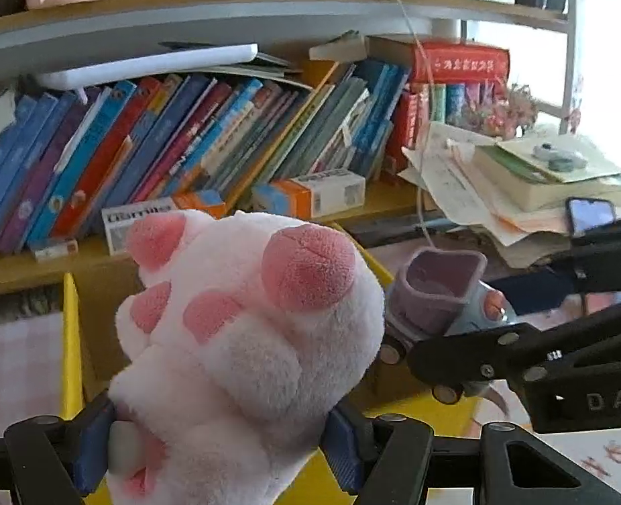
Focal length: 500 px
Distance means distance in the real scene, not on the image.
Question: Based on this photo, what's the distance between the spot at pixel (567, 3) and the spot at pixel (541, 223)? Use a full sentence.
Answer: The distance from the spot at pixel (567, 3) to the spot at pixel (541, 223) is 40.4 centimetres.

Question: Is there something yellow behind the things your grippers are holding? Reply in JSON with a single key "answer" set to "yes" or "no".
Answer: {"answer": "yes"}

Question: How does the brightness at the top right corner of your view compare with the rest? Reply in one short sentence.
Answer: The top right corner is much brighter, looking almost washed out to white.

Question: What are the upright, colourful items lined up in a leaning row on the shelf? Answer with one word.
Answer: Books

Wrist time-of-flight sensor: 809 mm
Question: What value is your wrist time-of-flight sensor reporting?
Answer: 809 mm

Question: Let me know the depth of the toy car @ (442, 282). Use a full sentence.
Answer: The z-distance from the camera to the toy car @ (442, 282) is 19.0 centimetres.

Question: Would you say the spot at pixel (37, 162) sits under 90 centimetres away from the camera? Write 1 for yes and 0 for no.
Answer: 1

